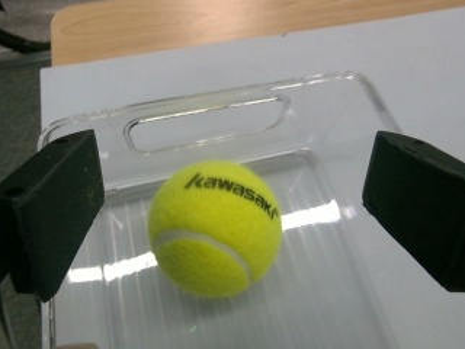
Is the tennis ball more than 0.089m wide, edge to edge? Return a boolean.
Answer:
False
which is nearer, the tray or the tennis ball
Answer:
tennis ball
